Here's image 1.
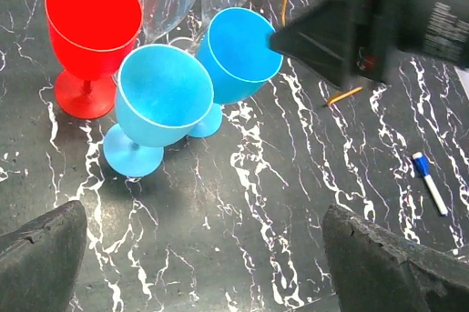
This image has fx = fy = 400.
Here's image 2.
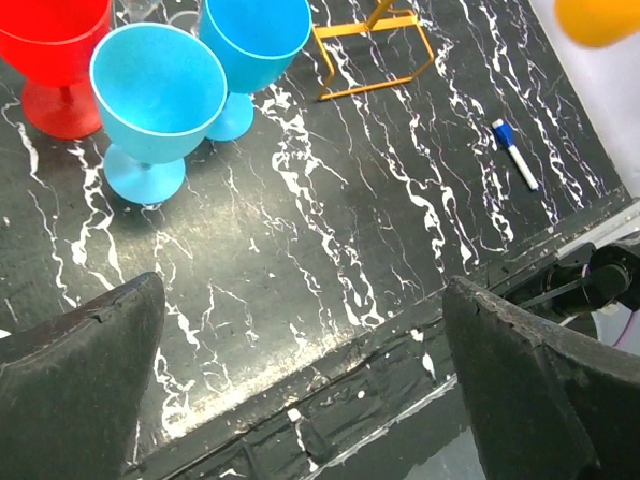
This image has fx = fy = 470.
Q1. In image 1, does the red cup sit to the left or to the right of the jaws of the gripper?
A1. left

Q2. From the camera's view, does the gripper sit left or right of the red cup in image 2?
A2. right

